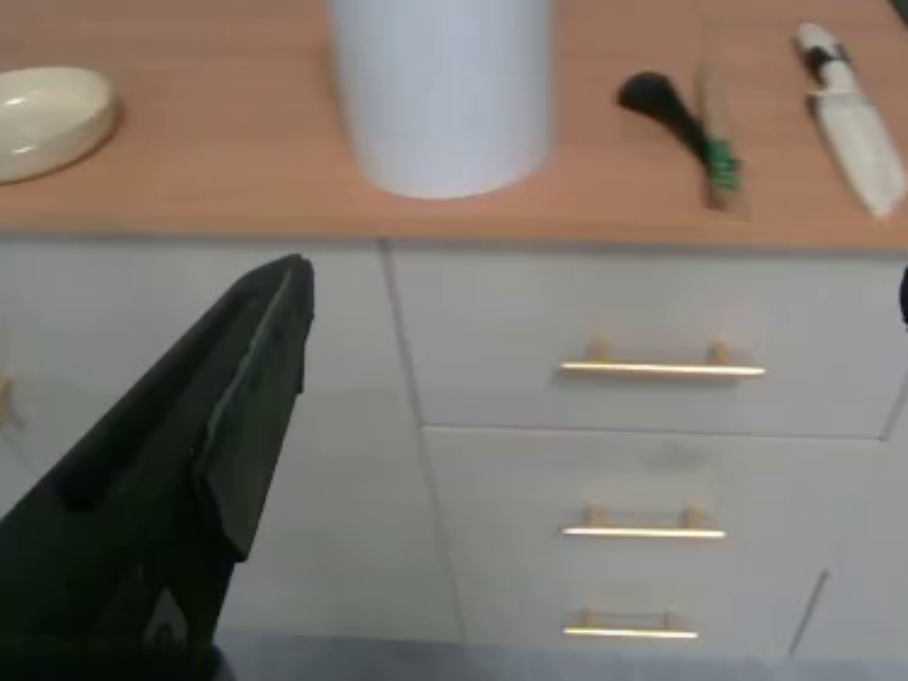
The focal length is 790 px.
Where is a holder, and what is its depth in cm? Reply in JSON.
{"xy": [428, 20], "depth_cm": 43.4}
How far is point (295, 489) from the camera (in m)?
0.789
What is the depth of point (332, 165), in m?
0.531
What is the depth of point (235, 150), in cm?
53.9
